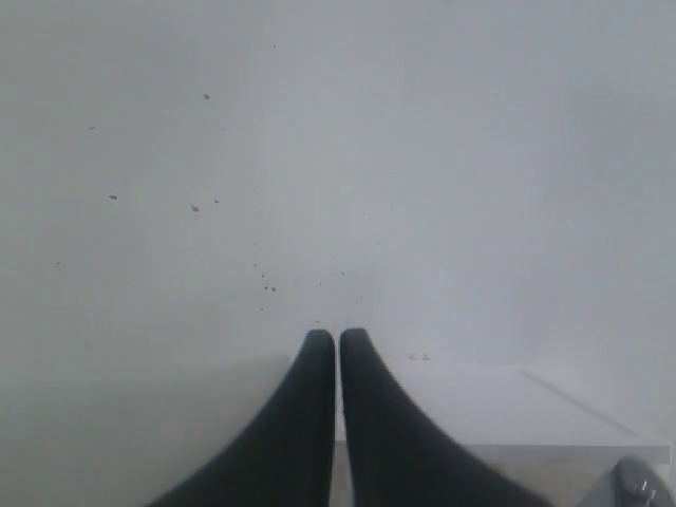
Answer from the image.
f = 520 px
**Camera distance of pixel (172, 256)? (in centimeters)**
60.0 cm

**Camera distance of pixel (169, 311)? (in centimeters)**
60.7 cm

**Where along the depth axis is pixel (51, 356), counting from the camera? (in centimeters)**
58.9 cm

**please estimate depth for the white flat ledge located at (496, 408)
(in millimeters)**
545 mm

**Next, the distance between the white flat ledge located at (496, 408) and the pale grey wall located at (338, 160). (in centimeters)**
32.2 cm

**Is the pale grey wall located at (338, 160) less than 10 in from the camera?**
Nope

